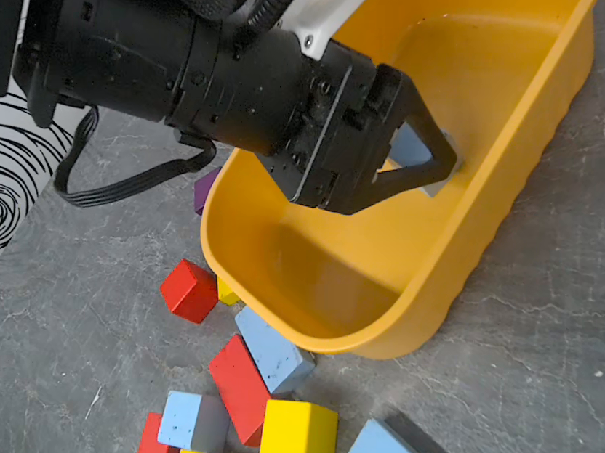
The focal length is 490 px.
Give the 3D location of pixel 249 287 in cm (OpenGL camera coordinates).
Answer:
(-3.0, -3.2, -27.6)

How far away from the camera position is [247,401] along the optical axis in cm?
29.8

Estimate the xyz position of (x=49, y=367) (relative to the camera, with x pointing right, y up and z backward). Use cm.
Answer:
(-23.8, -12.3, -45.6)

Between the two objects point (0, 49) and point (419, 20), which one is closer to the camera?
point (0, 49)

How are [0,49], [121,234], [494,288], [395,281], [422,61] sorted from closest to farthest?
[0,49] → [494,288] → [395,281] → [422,61] → [121,234]

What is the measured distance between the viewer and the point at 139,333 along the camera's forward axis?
404 millimetres

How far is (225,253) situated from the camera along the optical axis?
0.30m

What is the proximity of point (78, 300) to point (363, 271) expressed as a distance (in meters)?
0.31

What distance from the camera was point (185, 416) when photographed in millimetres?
301

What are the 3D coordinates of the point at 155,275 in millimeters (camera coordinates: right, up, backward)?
(-128, -39, -423)

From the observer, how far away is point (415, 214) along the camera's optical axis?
0.30 metres

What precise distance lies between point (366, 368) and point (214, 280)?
0.484 ft

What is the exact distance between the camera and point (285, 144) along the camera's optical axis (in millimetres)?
227

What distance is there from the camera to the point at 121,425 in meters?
0.37

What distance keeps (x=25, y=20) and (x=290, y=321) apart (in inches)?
6.63

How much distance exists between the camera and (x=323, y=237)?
333mm

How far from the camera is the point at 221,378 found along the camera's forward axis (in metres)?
0.32

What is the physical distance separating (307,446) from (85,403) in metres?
0.24

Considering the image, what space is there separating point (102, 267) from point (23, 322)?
12.3 cm

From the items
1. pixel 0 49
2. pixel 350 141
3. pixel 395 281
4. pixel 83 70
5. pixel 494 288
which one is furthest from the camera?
pixel 395 281

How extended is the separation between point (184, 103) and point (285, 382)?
16.8 centimetres

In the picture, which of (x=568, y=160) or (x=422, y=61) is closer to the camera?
(x=568, y=160)

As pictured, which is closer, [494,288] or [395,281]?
[494,288]
